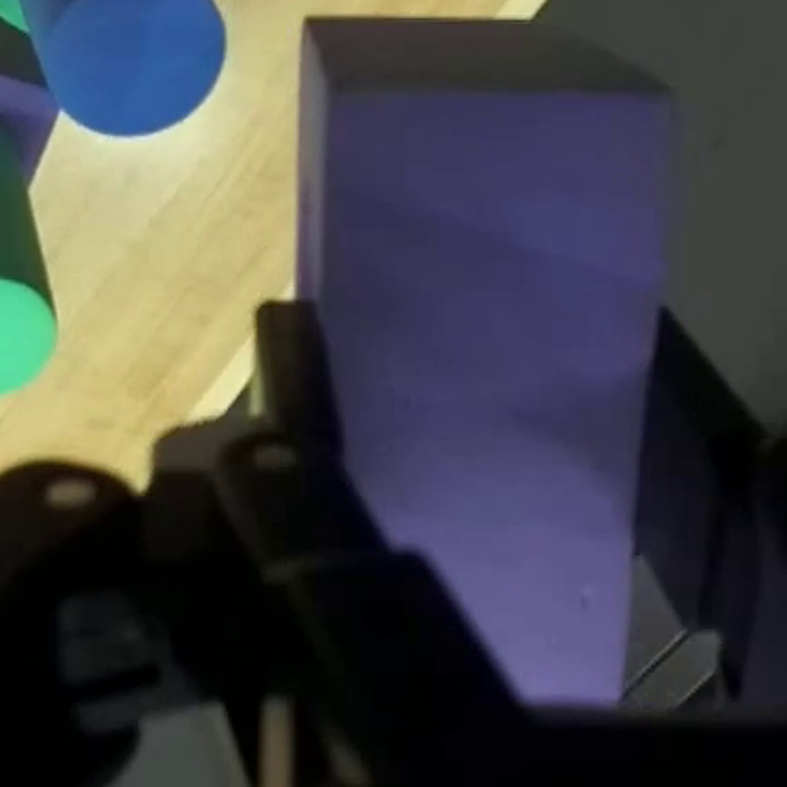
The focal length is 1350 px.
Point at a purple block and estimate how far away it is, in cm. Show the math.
Location: (486, 133)
Opposite edges: (328, 356), (649, 365)
Apparent size = √((649 − 328)² + (365 − 356)²) = 321 px
Real size ≈ 3.7 cm
Distance = focal length × real size ÷ apparent size = 1350 × 3.7 ÷ 321 = 15.6 cm
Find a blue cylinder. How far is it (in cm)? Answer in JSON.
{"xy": [125, 22], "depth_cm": 26.9}
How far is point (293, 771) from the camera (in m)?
0.101
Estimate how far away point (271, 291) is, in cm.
70.5
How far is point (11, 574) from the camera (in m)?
0.106
